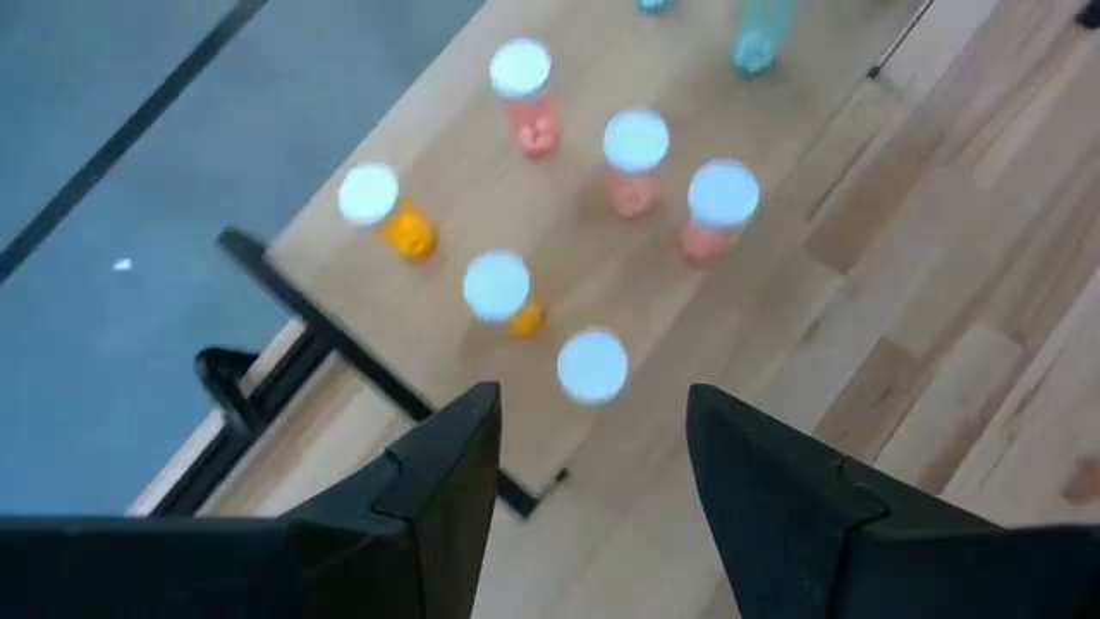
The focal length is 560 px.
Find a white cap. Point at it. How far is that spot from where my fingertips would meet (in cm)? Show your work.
Where the fingertips would meet: pixel (605, 411), depth ≈ 11.0 cm
White cap: pixel (593, 361), depth ≈ 21.1 cm
Forward = object depth - fingertip depth = 21.1 - 11.0 = 10.1 cm
Right of the fingertips ≈ 0.5 cm
Down from the fingertips ≈ -0.1 cm
Straight-line distance = √(forward² + right² + down²) = √(10.1² + 0.5² + (-0.1)²) = 10.1 cm
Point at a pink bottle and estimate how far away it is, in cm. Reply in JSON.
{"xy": [521, 62], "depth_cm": 24.1}
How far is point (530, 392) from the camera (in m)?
0.274
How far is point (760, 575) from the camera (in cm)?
7.9
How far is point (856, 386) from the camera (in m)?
0.395
